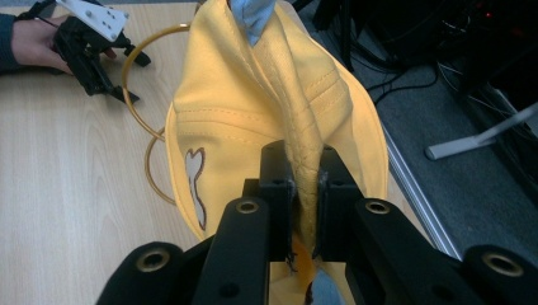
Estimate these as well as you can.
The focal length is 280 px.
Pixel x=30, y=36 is 8.5 centimetres above the tabletop.
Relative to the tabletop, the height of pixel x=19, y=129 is 0.0 centimetres.
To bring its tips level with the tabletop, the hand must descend 31.4 centimetres.
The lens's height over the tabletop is 41.1 centimetres.
